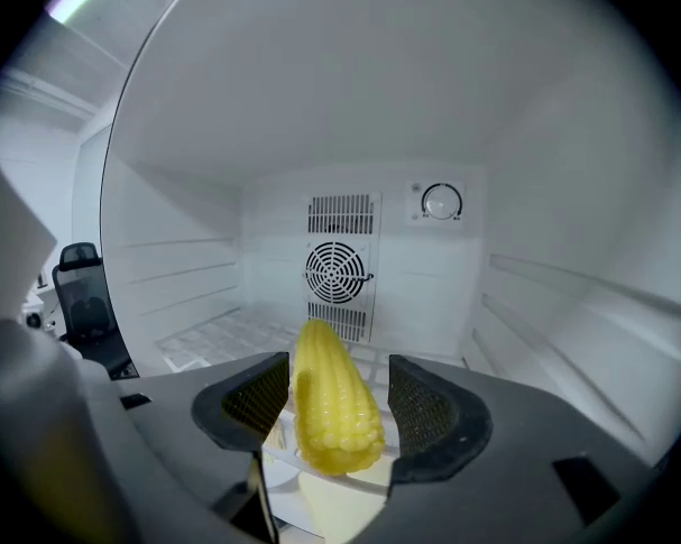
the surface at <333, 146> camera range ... 15 cm
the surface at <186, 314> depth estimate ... 18 cm
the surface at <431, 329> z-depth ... 18 cm
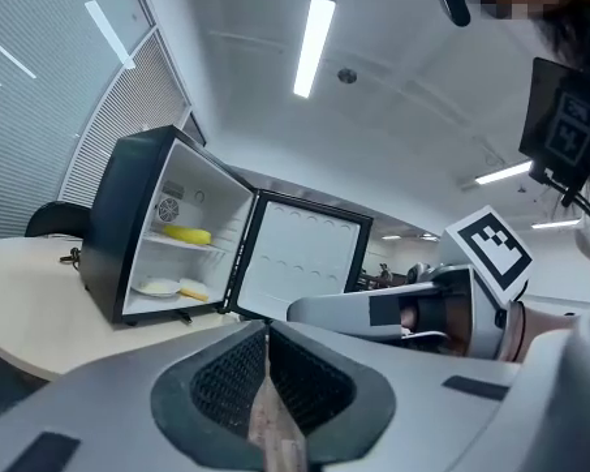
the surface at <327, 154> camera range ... 326 cm
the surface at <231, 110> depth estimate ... 303 cm
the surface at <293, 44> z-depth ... 194 cm
